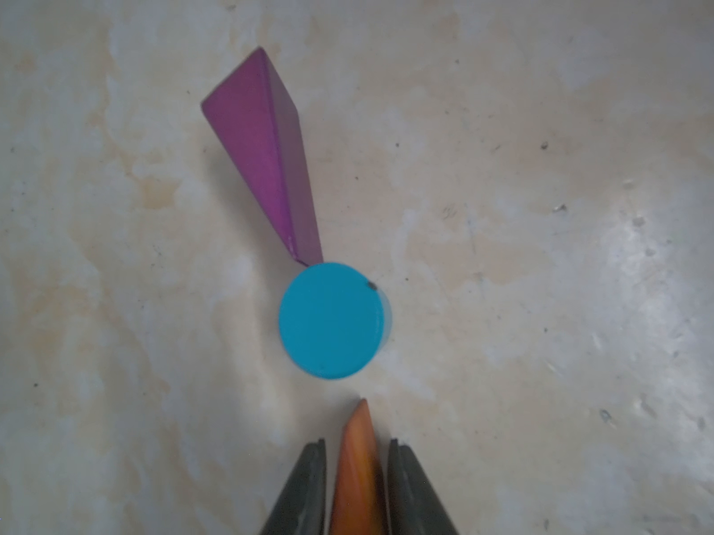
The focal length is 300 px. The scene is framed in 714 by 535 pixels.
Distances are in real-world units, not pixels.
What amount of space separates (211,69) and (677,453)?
0.660 ft

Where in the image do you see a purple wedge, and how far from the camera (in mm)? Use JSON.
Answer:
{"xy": [266, 143], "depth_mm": 88}

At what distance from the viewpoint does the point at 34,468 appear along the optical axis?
0.118 m

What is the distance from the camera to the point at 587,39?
102mm

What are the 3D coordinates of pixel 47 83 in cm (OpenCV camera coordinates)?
(-15.0, -8.4, 14.6)

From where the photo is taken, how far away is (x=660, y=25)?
0.325 feet

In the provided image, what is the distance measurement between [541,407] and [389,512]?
0.173 ft

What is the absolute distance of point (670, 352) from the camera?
0.086 m

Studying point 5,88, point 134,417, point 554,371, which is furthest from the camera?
point 5,88

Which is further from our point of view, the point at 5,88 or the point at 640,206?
the point at 5,88

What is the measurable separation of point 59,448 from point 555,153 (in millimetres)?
215

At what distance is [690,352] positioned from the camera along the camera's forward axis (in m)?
0.085

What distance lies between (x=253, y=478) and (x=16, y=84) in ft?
0.689

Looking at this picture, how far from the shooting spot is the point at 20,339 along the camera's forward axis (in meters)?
0.128

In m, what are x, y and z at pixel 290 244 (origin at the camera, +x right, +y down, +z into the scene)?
(-0.019, -0.006, 0.085)

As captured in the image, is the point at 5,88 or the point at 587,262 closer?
the point at 587,262

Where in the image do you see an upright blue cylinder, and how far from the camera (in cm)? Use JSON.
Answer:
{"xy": [330, 319], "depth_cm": 7.8}

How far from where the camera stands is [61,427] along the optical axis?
119 mm

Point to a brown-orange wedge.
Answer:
(359, 468)

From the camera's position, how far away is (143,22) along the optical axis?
0.460 feet
